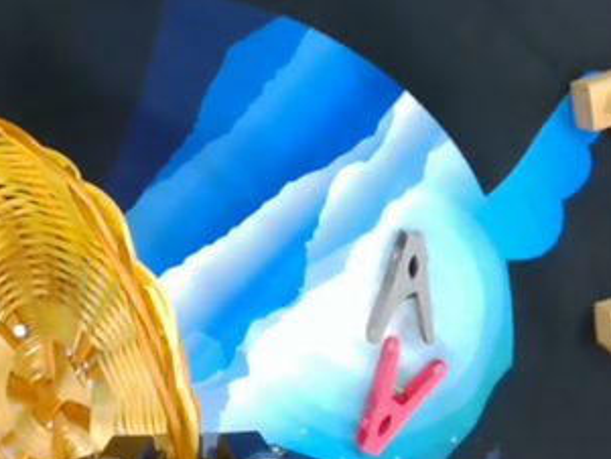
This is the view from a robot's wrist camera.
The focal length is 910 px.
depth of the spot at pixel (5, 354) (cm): 25
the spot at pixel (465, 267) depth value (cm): 45
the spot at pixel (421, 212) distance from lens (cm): 44
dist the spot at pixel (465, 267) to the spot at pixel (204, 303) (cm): 13
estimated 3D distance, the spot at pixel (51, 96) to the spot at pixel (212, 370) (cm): 15
